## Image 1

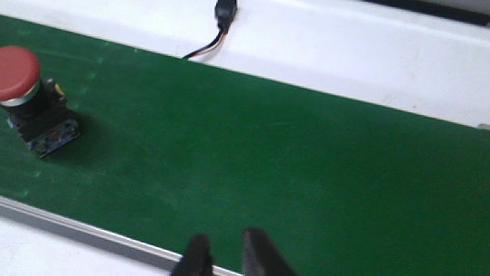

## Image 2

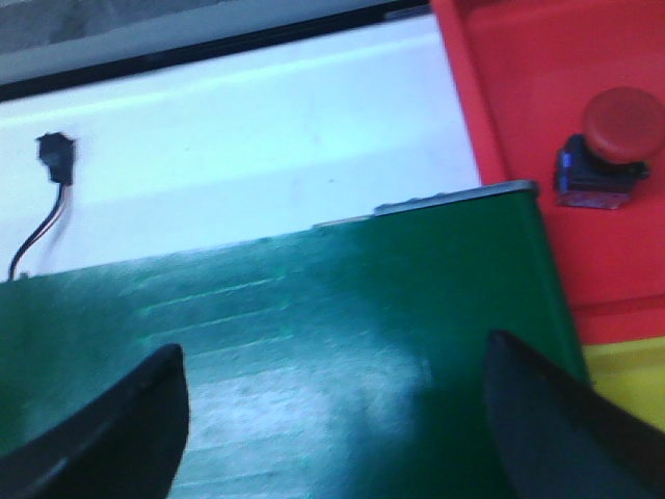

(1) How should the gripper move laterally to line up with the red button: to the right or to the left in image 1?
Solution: left
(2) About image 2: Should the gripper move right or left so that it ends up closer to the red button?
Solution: right
